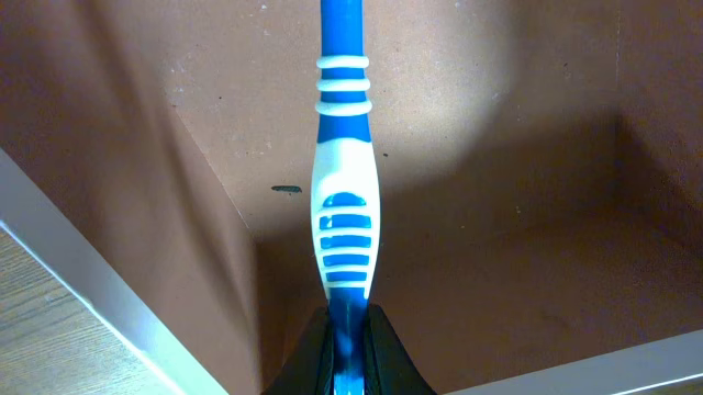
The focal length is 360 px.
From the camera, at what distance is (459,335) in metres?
0.156

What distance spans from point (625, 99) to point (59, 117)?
21.1cm

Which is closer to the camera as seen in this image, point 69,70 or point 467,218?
point 69,70

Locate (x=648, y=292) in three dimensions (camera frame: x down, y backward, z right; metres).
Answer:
(0.038, -0.143, 0.121)

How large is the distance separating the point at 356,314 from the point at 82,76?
11.1 cm

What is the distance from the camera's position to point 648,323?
0.438ft

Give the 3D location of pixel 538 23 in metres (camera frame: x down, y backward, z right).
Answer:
(-0.072, -0.145, 0.076)

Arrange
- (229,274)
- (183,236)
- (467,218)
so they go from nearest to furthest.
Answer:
(183,236)
(229,274)
(467,218)

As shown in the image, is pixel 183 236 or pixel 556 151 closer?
pixel 183 236

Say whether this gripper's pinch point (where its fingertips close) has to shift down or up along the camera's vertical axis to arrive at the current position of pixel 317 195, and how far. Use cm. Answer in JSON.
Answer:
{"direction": "up", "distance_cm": 3.4}

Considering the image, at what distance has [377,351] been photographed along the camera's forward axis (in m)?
0.068

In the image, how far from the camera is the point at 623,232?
0.172 meters

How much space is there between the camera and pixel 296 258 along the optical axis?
0.646 feet

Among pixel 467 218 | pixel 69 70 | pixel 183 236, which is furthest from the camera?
pixel 467 218

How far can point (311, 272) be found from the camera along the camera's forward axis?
0.657 ft

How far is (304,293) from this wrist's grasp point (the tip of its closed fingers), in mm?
112

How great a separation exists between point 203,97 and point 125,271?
8.3 centimetres

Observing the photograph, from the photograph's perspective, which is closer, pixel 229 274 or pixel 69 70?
pixel 69 70

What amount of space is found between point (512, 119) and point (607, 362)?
0.105 meters

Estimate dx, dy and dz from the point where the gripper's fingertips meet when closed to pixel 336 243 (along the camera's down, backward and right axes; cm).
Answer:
(-2.4, 1.7, -0.2)

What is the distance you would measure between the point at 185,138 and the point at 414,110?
0.337 feet

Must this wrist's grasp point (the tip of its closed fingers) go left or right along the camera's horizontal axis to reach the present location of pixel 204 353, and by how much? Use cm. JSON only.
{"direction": "left", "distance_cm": 5.0}

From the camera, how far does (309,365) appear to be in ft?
0.208

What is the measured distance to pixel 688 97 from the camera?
0.128m

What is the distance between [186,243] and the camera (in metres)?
0.133

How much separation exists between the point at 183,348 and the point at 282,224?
0.083m

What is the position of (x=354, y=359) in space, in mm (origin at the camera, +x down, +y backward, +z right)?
(38, -85, 1)
